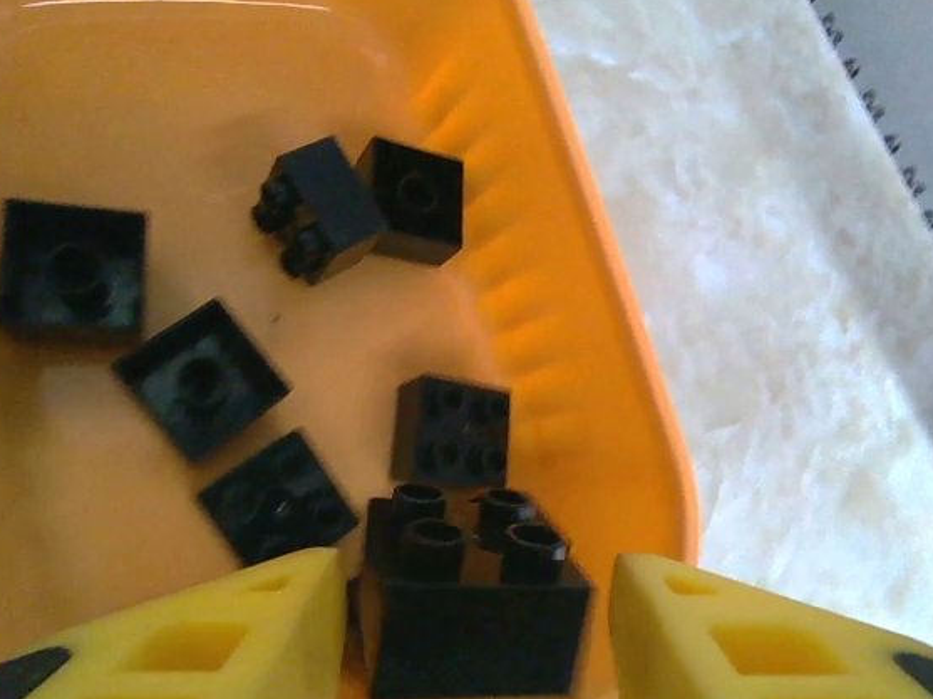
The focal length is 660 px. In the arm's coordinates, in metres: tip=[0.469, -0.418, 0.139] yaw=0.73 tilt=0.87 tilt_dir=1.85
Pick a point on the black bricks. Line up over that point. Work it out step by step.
Black bricks: pixel (200, 376)
Spot straight below the gripper: (298, 567)
Gap right in the picture ≈ -0.034 m
Gap up in the picture ≈ 0.047 m
Picture right, in the arm's axes = (cos(yaw), sin(yaw)) = (cos(0.73), sin(0.73)) = (0.745, 0.667)
Picture up, in the arm's axes = (-sin(yaw), cos(yaw)) = (-0.667, 0.745)
Move = gap right * picture right + gap up * picture up = -0.034 * (0.745, 0.667) + 0.047 * (-0.667, 0.745) = (-0.057, 0.012) m
Goal = tip + move = (0.469, -0.418) + (-0.057, 0.012) = (0.412, -0.406) m
Distance to move = sqrt((-0.057)^2 + 0.012^2) = 0.058 m
Lined up already (within 0.02 m)? 0.058 >= 0.02, so no
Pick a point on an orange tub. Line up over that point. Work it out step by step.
Orange tub: pixel (200, 88)
Spot straight below the gripper: (298, 567)
Gap right in the picture ≈ -0.045 m
Gap up in the picture ≈ 0.142 m
Picture right, in the arm's axes = (cos(yaw), sin(yaw)) = (cos(0.73), sin(0.73)) = (0.745, 0.667)
Picture up, in the arm's axes = (-sin(yaw), cos(yaw)) = (-0.667, 0.745)
Move = gap right * picture right + gap up * picture up = -0.045 * (0.745, 0.667) + 0.142 * (-0.667, 0.745) = (-0.128, 0.076) m
Goal = tip + move = (0.469, -0.418) + (-0.128, 0.076) = (0.341, -0.342) m
Distance to move = sqrt((-0.128)^2 + 0.076^2) = 0.149 m
Lined up already (within 0.02 m)? 0.149 >= 0.02, so no
